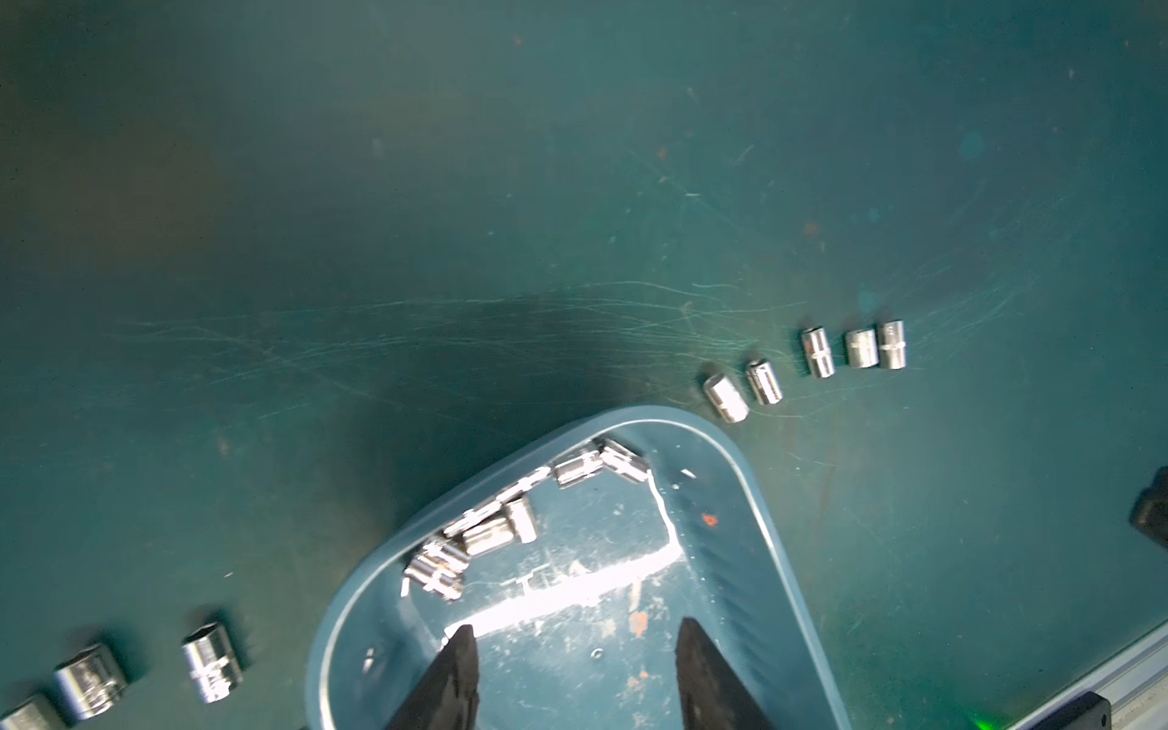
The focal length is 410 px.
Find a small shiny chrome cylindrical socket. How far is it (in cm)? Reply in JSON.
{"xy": [208, 652], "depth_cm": 16.0}
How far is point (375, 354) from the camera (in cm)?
17.3
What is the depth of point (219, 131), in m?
0.153
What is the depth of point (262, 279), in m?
0.161
